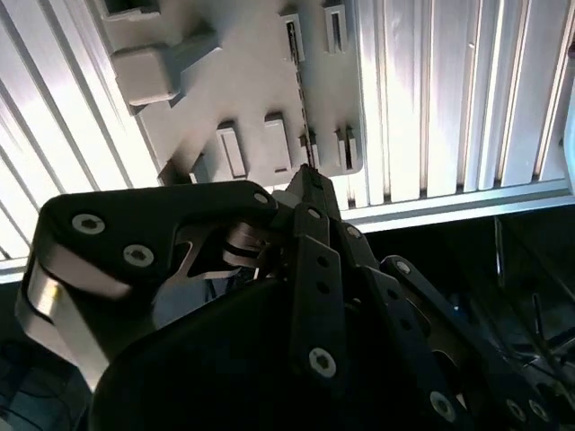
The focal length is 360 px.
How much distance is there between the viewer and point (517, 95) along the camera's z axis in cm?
33.3

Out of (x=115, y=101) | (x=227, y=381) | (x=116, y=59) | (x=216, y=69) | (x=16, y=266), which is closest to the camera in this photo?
(x=227, y=381)

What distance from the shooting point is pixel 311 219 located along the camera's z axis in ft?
0.396

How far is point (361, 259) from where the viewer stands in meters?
0.115

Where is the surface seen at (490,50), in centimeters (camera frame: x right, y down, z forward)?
(18.1, -14.4, 31.3)

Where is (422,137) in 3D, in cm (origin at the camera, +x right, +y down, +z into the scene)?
(13.8, -7.6, 35.9)

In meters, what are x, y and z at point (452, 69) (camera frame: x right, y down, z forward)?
(0.151, -0.131, 0.322)

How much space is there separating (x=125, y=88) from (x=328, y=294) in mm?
172

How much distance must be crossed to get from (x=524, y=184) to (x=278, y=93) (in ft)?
0.932

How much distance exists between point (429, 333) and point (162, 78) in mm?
177

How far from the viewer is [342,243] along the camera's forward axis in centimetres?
12.2

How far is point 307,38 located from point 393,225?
0.227 metres

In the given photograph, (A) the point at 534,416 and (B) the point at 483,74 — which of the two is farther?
(B) the point at 483,74

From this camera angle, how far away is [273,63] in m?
0.316

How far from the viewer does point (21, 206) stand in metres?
0.411

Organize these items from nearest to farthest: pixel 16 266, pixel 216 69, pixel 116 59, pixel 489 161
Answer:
1. pixel 116 59
2. pixel 216 69
3. pixel 489 161
4. pixel 16 266

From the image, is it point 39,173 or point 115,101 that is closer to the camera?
point 115,101

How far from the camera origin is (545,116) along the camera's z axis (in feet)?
1.125

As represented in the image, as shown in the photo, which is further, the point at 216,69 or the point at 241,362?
the point at 216,69

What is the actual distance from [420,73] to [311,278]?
0.300 metres

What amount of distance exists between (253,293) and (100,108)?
0.338m

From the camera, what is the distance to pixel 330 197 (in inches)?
5.98

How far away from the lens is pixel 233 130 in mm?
339
